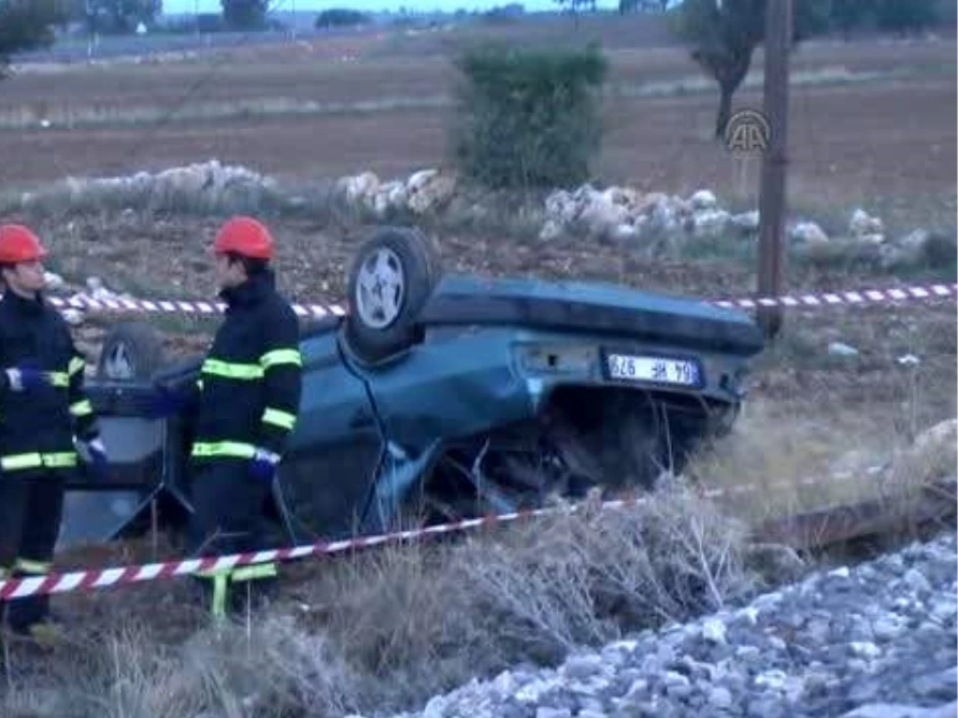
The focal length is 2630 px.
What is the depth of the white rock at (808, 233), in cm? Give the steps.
Endpoints: (787, 232), (827, 235)
Real size ≈ 36.0 cm
Size in pixels = √((827 - 787)² + (235 - 232)²) = 40 px
Distance = focal length × real size / size in pixels = 2630 × 36.0 / 40 = 2367.0 cm
